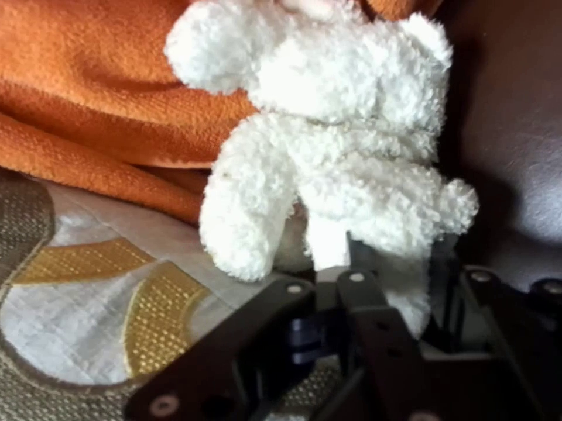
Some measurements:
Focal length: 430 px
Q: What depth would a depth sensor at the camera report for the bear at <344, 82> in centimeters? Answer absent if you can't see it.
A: 17.8 centimetres
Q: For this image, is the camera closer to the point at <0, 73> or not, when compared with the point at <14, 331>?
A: Nope
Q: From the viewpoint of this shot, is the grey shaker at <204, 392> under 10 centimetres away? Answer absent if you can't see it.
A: absent
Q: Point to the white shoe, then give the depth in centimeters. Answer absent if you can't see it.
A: absent
